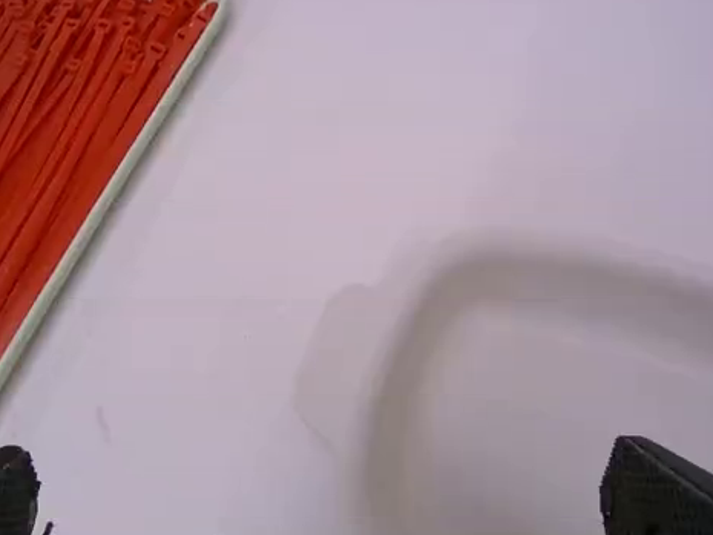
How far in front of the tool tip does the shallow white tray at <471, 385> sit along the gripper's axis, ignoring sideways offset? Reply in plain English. Measured along the approach axis, the fingertips are short of the shallow white tray at <471, 385> by 129 millimetres.
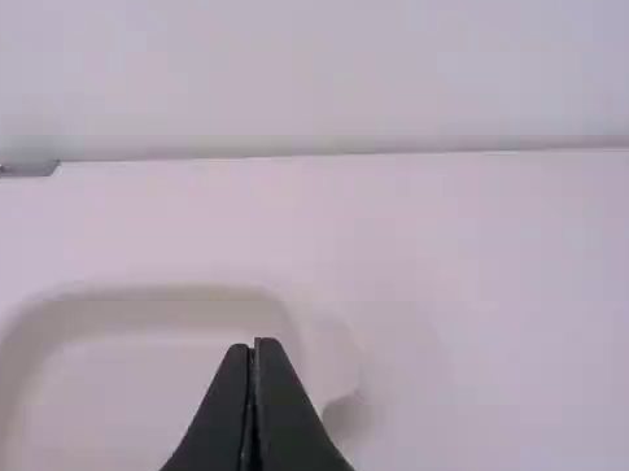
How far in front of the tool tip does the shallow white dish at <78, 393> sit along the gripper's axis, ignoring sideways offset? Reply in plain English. Measured along the approach axis, the fingertips are short of the shallow white dish at <78, 393> by 152 millimetres.
